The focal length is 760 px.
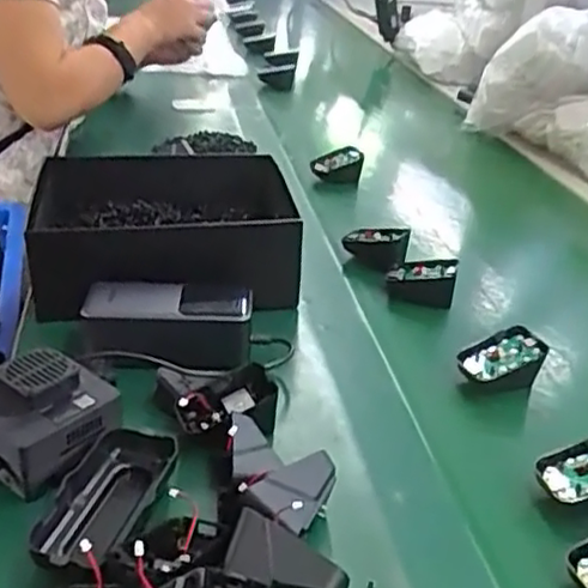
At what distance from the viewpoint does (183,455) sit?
1.661ft

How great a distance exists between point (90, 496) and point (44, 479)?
0.031 m

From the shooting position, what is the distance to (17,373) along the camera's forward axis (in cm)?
49.5

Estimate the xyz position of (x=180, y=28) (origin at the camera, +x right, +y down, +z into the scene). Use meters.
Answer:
(-0.177, -0.413, 1.180)

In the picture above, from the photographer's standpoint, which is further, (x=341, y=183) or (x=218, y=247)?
(x=341, y=183)

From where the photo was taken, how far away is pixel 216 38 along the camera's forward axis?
66.64 inches

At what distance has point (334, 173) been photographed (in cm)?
103.9

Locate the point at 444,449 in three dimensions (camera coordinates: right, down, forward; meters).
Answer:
(0.116, 0.120, 0.583)

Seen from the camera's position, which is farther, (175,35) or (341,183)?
(175,35)

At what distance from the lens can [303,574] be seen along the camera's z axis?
15.45 inches

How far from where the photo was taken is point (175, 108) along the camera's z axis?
1.279 m

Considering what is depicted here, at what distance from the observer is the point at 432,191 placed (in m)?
1.080

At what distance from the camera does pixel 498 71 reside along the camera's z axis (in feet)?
4.103

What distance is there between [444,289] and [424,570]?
0.300m

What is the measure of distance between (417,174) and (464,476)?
649 mm

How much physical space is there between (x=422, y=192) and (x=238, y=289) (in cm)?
51.1

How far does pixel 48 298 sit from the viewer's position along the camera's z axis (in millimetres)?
642

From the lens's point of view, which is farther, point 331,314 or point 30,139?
point 30,139

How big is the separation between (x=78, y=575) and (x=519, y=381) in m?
0.374

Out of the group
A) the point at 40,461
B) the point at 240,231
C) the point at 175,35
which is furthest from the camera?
the point at 175,35

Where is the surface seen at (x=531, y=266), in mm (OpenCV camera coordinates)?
(325, -38, 1032)

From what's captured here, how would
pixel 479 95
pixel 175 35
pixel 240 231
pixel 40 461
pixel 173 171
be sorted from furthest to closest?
pixel 479 95 → pixel 175 35 → pixel 173 171 → pixel 240 231 → pixel 40 461

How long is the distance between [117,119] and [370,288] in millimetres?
588
